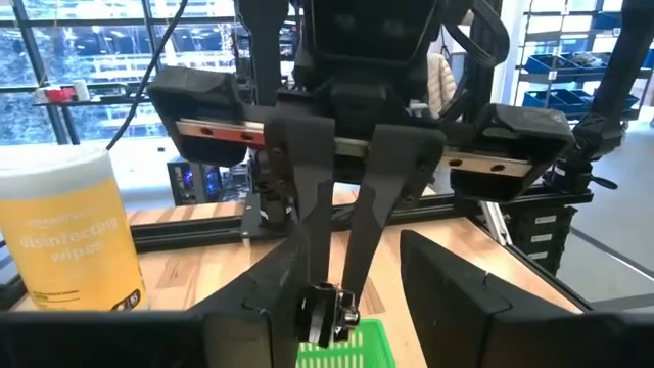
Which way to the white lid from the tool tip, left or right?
left
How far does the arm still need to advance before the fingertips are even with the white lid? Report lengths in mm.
194
